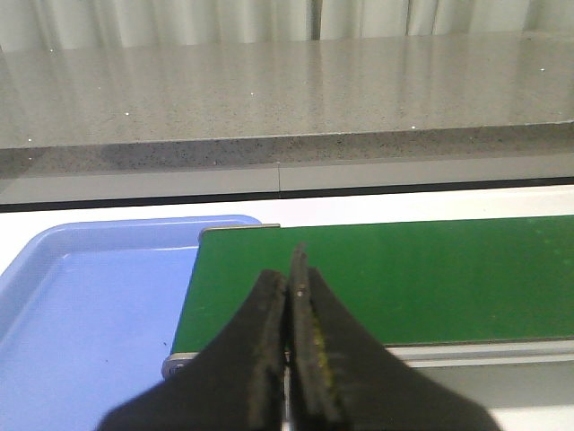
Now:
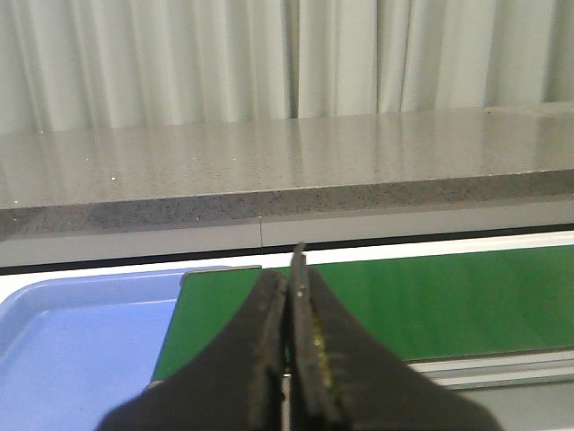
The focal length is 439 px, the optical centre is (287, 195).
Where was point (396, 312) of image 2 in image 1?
[417, 284]
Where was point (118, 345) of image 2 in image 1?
[140, 293]
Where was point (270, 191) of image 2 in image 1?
[289, 136]
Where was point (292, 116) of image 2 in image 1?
[314, 36]
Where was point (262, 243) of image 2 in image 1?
[280, 188]
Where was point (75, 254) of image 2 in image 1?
[93, 193]
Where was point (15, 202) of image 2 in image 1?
[29, 140]
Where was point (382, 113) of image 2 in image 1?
[412, 36]
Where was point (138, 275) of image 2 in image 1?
[156, 222]
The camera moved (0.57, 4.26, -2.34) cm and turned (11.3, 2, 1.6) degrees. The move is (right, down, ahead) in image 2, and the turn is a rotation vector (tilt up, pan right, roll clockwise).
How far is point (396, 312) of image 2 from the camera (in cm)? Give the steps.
In image 1: (417, 284)
Lens distortion: small
Without the rotation = (417, 284) rotated by (-11.3, -2, -1.6) degrees = (412, 374)
Parallax in y = 374 - 312 = 62 px
Pixels from centre = 374 - 195 = 179 px
Depth = (focal length * move down - pixels from centre * move ahead) / parallax = (439 * 4.26 - 179 * (-2.34)) / 62 = (1870.14 - (-418.86)) / 62 = 2289 / 62 = 36.9 cm
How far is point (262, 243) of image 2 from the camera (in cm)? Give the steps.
In image 1: (280, 188)
Lens distortion: small
Without the rotation = (280, 188) rotated by (-11.3, -2, -1.6) degrees = (265, 276)
Parallax in y = 276 - 243 = 33 px
Pixels from centre = 276 - 195 = 81 px
Depth = (focal length * move down - pixels from centre * move ahead) / parallax = (439 * 4.26 - 81 * (-2.34)) / 33 = (1870.14 - (-189.54)) / 33 = 2059.68 / 33 = 62.4 cm
